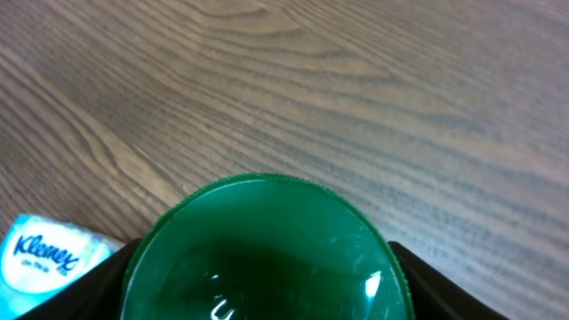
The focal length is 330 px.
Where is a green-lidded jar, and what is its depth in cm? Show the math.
Position in the image: (264, 251)
Edge pixels: (139, 246), (387, 246)
Apparent size = 387 − 139 = 248 px
Physical size ≈ 5.5 cm
Depth = focal length × physical size / apparent size = 330 × 5.5 / 248 = 7.3 cm
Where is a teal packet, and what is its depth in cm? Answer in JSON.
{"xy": [49, 250], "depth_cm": 13.4}
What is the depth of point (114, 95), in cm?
19.6
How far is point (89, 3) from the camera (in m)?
0.228
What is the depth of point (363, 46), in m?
0.196
